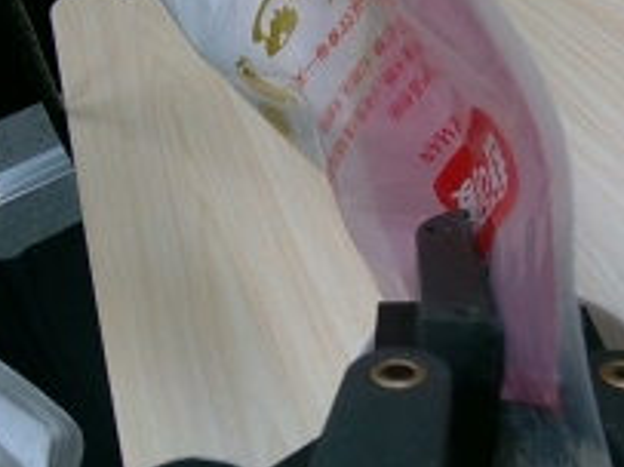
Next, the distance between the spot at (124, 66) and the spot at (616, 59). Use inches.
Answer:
13.1 in
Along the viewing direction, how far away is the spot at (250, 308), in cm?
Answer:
33.1 cm
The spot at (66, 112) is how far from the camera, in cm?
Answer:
48.6 cm
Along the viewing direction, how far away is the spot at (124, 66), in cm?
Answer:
49.7 cm
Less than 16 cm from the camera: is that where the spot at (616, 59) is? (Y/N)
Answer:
N
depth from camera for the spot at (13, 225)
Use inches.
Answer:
55.5 in
